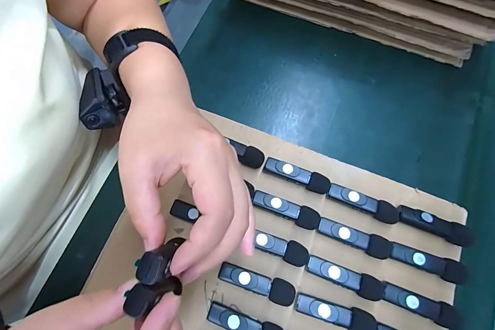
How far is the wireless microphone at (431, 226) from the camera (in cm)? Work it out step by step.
Edge pixels: (399, 213), (472, 239)
Actual size parallel to the image plane: about 7.1 cm
Apparent size = sqrt((472 - 399)^2 + (239 - 213)^2) = 77 px
Focal length: about 290 px
Depth = focal length * actual size / apparent size = 290 * 7.1 / 77 = 26.7 cm
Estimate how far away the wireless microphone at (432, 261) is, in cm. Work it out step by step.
Edge pixels: (390, 251), (467, 277)
Actual size parallel to the image plane: about 7.2 cm
Apparent size = sqrt((467 - 390)^2 + (277 - 251)^2) = 81 px
Depth = focal length * actual size / apparent size = 290 * 7.2 / 81 = 25.8 cm
